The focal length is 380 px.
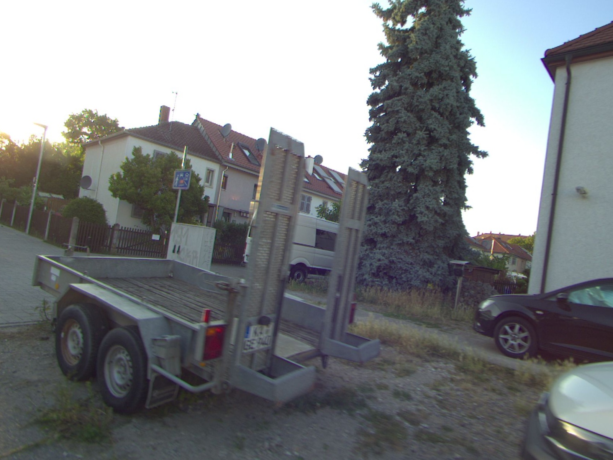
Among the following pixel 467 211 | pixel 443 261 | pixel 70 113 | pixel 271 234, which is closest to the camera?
pixel 271 234

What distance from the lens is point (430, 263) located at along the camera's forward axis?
34.9ft

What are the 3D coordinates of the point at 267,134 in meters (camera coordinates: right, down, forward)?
(-0.27, -0.65, 2.69)

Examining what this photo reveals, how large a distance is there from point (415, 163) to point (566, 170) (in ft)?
12.4

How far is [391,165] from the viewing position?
1123cm

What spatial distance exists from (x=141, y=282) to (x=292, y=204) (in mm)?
3237

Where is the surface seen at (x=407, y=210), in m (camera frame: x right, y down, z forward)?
(2.92, -0.55, 10.81)

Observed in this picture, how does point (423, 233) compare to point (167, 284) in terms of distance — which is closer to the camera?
point (167, 284)

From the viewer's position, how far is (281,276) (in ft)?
9.83

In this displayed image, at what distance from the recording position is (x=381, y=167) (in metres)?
12.3

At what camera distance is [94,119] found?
171ft

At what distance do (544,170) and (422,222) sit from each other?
316cm

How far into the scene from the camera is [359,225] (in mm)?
3966

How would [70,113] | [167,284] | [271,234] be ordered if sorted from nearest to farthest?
[271,234] < [167,284] < [70,113]

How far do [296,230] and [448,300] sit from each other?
8.17 m

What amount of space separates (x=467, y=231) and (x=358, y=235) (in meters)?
9.91

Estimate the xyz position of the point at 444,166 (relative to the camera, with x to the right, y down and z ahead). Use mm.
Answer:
(4025, -1772, 10804)

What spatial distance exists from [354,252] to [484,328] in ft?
10.8

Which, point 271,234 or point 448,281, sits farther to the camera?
point 448,281

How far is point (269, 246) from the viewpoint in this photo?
2867 millimetres

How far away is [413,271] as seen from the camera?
10.2 meters

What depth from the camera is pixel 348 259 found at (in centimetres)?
391

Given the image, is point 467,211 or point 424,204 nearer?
point 424,204
